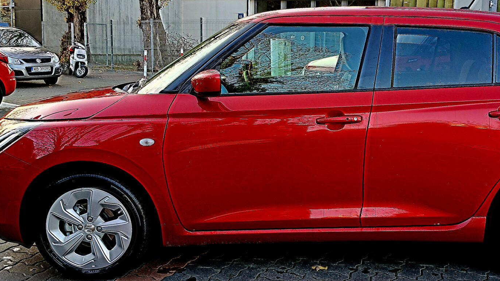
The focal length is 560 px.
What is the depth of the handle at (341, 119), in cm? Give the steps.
Edge pixels: (316, 121), (362, 118)
Actual size ≈ 23.8 cm
Apparent size = sqrt((362 - 316)^2 + (121 - 118)^2) = 46 px
Distance from the camera = focal length * actual size / apparent size = 560 * 23.8 / 46 = 289.7 cm
